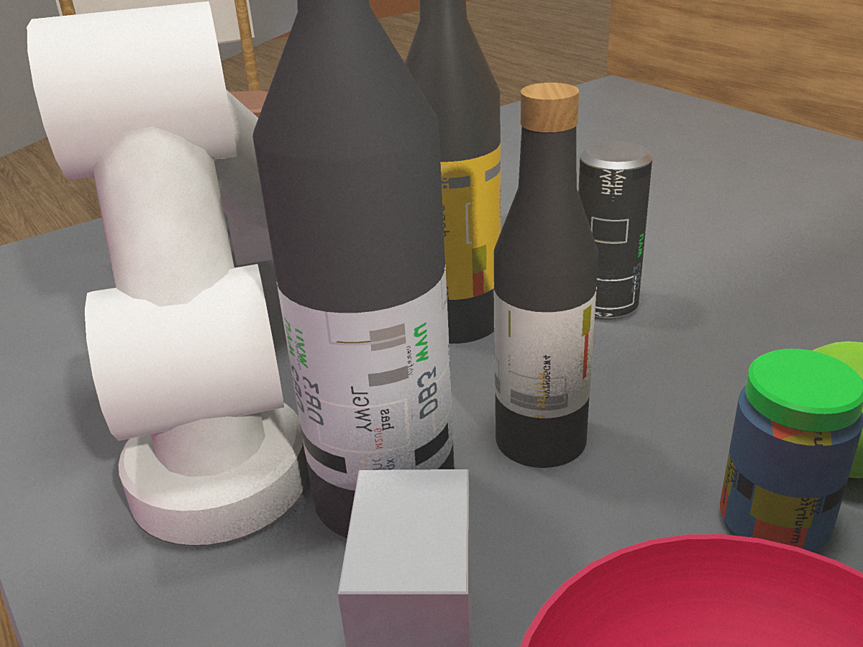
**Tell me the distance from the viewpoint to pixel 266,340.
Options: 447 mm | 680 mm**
447 mm

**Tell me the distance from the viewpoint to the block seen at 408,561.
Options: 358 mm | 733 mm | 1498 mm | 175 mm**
358 mm

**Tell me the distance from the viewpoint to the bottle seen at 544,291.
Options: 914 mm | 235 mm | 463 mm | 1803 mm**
463 mm

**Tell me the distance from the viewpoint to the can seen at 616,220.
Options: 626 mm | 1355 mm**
626 mm

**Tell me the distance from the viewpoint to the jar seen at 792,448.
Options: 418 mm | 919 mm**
418 mm

